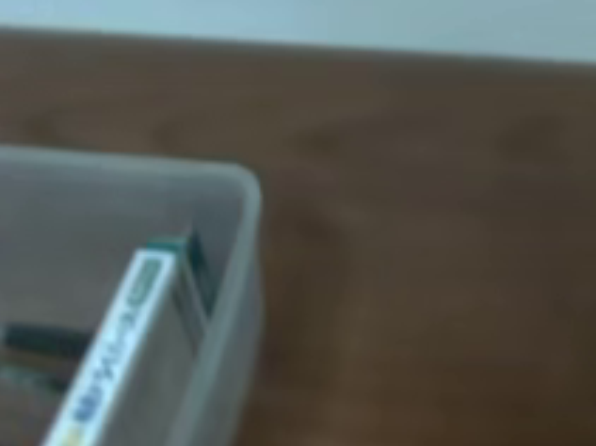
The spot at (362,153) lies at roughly 0.620 meters from the camera.
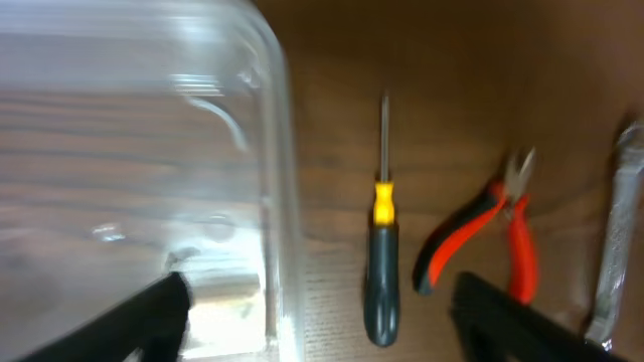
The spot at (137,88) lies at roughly 0.176 meters from the camera.
